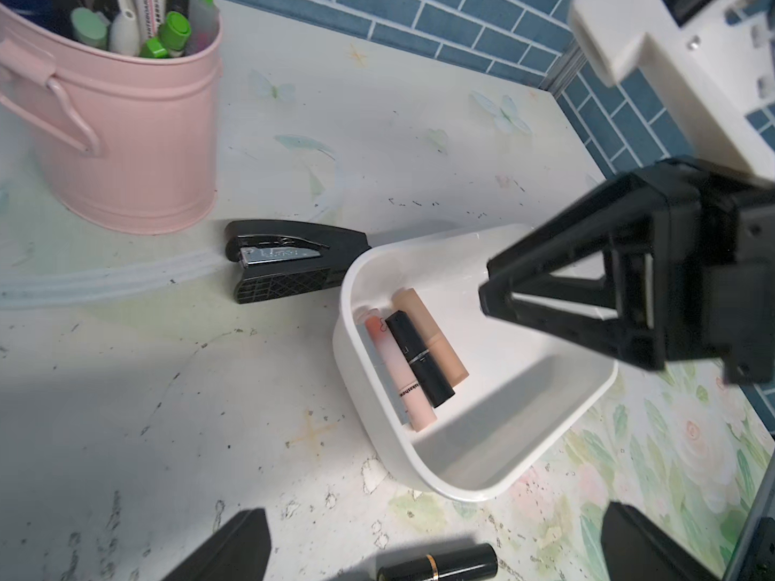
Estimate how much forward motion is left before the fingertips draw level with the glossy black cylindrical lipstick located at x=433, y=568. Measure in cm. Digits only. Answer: 6.9
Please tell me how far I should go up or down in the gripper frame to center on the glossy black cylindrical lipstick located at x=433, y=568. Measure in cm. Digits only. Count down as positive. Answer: 14.7
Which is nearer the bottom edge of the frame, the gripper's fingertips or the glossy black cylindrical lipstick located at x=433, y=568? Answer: the glossy black cylindrical lipstick located at x=433, y=568
